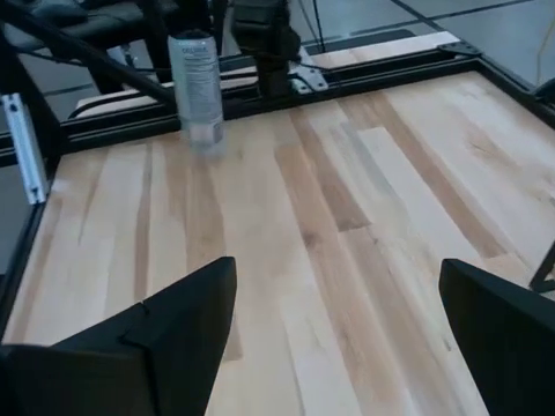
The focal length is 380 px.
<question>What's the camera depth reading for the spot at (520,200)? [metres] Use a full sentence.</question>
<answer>Relative to the camera, the spot at (520,200) sits at a depth of 0.427 meters.</answer>
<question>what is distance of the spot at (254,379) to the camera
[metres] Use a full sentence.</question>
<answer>From the viewpoint of this photo, the spot at (254,379) is 0.327 meters away.</answer>
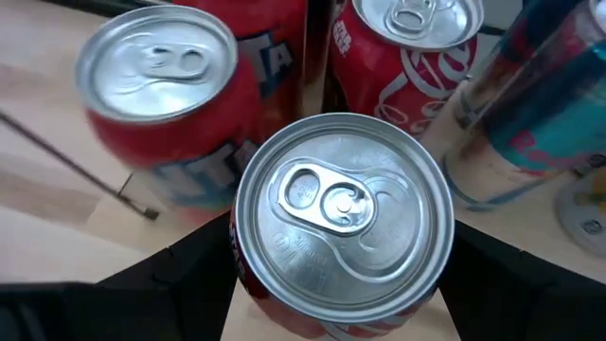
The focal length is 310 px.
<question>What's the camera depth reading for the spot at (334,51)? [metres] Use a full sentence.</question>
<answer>Relative to the camera, the spot at (334,51) sits at a depth of 0.137 meters.</answer>
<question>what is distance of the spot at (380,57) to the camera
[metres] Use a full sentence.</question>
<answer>From the viewpoint of this photo, the spot at (380,57) is 0.120 meters away.</answer>
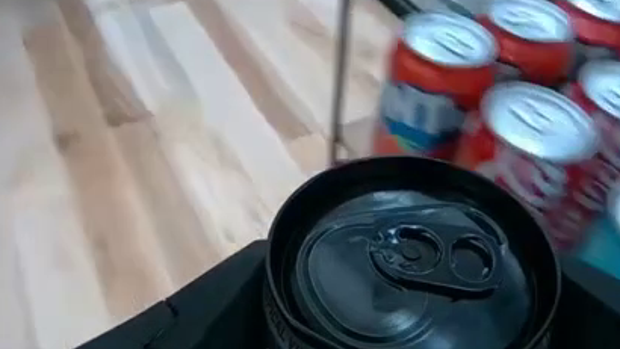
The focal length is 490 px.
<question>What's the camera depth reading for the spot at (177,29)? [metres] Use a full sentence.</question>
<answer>Relative to the camera, the spot at (177,29) sits at a depth of 0.566 meters.</answer>
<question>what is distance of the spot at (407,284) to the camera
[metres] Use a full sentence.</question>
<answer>From the viewpoint of this photo, the spot at (407,284) is 0.089 meters away.</answer>
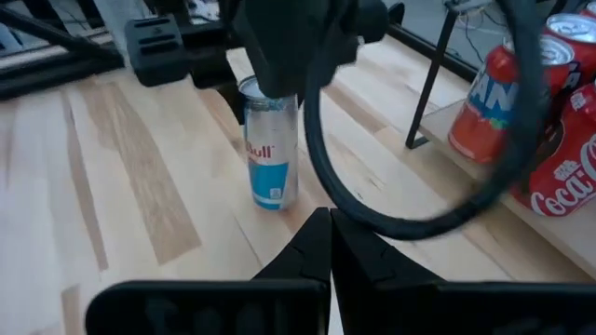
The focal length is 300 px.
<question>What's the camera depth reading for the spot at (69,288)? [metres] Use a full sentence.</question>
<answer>Relative to the camera, the spot at (69,288) sits at a depth of 0.290 meters.</answer>
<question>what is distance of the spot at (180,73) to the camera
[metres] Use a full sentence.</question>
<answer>From the viewpoint of this photo, the spot at (180,73) is 0.191 meters away.</answer>
